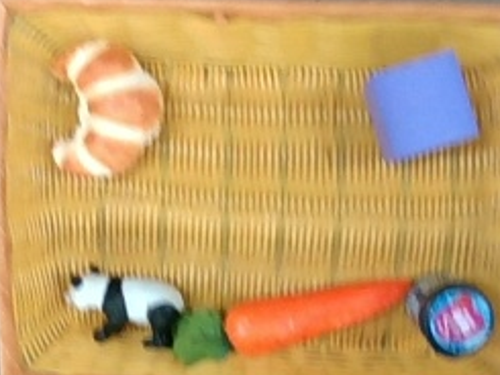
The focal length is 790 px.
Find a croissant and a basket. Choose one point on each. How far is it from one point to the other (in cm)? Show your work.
Croissant: pixel (121, 96), depth: about 55.3 cm
Basket: pixel (266, 192), depth: about 60.3 cm
Gap in the image plane: about 12.1 cm
Depth gap = 60.3 - 55.3 = 5.0 cm
Distance = sqrt(gap in the image plane^2 + depth gap^2) = sqrt(12.1^2 + 5.0^2) = 13.1 cm
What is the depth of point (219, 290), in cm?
61.3
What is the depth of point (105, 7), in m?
0.542
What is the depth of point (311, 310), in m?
0.585
